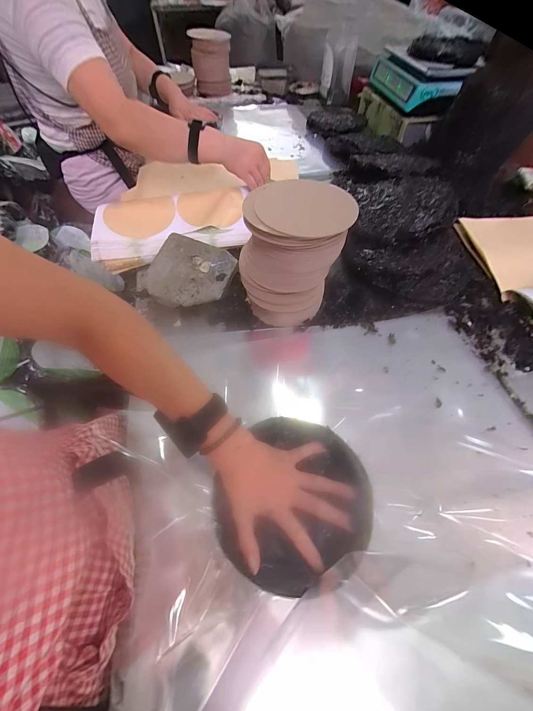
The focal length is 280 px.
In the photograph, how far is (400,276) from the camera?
50.9 cm

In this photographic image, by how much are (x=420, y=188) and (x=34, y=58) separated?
0.865m

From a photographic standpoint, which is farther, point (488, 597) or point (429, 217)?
point (429, 217)

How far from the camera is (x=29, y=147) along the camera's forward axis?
125.2cm

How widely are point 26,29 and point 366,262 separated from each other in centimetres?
80.3

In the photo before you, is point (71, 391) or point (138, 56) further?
point (138, 56)

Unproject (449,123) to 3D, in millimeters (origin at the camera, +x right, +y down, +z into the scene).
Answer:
(495, -624, 751)

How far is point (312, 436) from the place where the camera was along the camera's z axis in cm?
35.4

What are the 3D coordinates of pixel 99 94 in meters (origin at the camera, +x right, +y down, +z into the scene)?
(-0.337, -0.528, 0.563)

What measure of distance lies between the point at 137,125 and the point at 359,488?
0.756 m

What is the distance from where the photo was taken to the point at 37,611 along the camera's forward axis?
17.0 cm

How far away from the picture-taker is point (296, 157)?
86.5 cm

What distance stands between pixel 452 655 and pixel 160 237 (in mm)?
766

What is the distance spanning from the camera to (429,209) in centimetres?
52.0

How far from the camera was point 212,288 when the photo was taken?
0.532m

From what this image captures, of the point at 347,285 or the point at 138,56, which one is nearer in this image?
the point at 347,285

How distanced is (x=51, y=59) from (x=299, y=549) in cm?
95.1

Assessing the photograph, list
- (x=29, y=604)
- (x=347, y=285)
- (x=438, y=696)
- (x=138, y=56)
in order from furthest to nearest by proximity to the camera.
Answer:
(x=138, y=56), (x=347, y=285), (x=438, y=696), (x=29, y=604)

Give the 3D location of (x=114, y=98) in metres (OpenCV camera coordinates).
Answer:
(-0.312, -0.528, 0.572)

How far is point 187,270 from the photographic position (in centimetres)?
54.0

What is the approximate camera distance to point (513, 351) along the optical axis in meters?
0.493

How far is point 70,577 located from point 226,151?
70.6 centimetres

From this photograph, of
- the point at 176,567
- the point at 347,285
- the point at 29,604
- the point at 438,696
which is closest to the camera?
the point at 29,604
